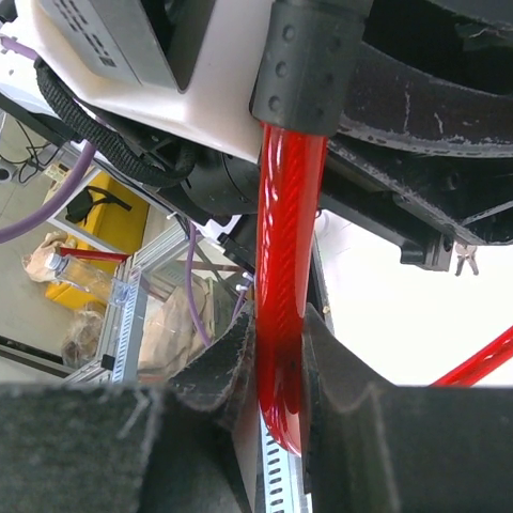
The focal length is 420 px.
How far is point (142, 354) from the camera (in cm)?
106.2
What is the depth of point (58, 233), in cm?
256.3
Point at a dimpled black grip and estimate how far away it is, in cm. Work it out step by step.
Location: (305, 53)
Opposite edges: (264, 51), (354, 71)
Size in pixels = √((354 - 264)² + (71 - 51)²) = 92 px
Physical size ≈ 1.9 cm
Depth = focal length · physical size / size in pixels = 420 · 1.9 / 92 = 8.7 cm
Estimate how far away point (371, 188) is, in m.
0.134
